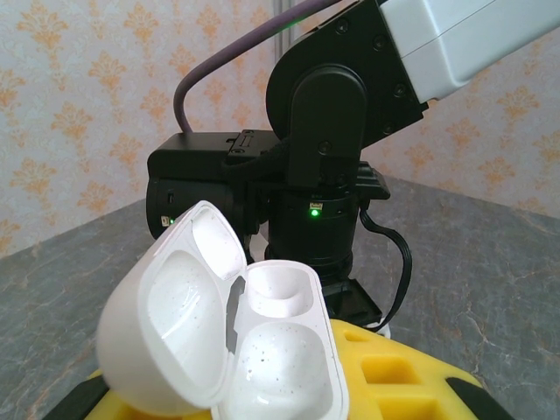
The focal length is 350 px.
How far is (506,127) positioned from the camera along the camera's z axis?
0.60 metres

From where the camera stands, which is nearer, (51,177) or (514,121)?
(51,177)

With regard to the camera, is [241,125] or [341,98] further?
[241,125]

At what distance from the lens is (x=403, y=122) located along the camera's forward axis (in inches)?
6.18

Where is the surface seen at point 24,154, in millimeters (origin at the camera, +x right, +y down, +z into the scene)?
(-344, -77, 466)

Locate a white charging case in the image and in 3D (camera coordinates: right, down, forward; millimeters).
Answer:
(262, 350), at (-2, 27, 67)

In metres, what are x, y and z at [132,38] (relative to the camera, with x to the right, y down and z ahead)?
(-0.225, -0.270, 0.536)

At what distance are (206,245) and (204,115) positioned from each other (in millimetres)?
656

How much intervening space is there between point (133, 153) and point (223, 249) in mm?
568

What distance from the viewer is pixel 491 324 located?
1.194ft

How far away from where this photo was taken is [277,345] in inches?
2.66

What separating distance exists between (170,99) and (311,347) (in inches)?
24.84

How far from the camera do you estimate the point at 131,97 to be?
563 millimetres

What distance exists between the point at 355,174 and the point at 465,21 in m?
0.08

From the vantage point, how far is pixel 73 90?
492 millimetres

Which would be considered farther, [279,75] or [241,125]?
[241,125]

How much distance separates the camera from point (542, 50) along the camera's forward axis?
529mm

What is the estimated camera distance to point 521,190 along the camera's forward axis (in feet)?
2.04
